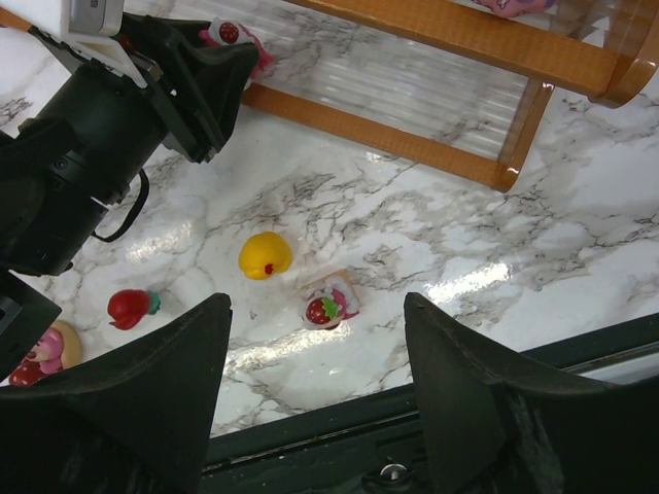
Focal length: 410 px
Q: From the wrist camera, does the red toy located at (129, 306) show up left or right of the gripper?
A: Left.
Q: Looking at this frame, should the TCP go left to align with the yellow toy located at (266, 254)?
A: Yep.
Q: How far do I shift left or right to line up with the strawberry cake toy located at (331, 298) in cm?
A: 0.6cm to the right.
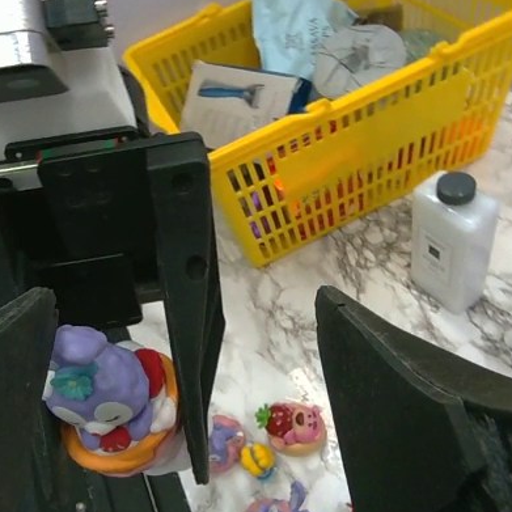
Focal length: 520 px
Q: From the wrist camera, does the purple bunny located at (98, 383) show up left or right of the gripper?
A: Left.
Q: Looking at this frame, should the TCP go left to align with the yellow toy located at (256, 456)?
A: Nope.
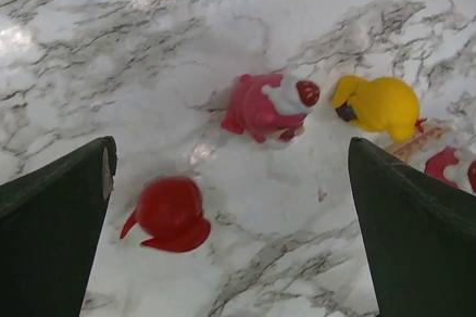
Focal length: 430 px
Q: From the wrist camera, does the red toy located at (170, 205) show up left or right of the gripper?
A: Left.
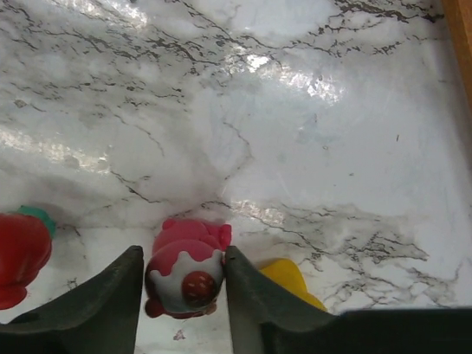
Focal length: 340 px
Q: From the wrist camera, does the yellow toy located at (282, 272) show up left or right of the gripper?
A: Right.
